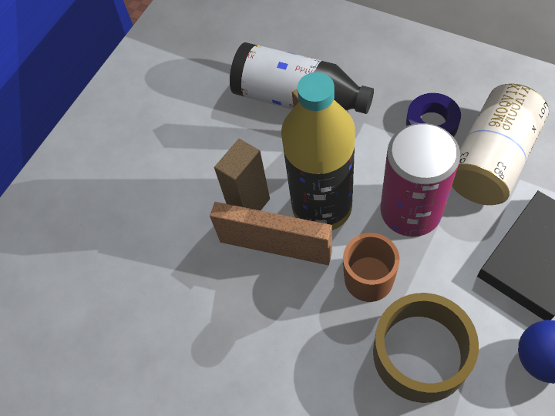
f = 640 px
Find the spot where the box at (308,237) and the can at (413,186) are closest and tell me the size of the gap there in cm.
6.5
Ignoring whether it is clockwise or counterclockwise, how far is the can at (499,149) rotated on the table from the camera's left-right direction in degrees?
59
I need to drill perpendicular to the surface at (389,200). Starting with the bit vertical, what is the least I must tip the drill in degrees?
90
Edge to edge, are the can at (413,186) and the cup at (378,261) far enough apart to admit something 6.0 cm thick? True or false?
false
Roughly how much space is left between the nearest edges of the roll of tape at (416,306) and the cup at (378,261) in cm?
1.9
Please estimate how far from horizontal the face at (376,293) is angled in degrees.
88
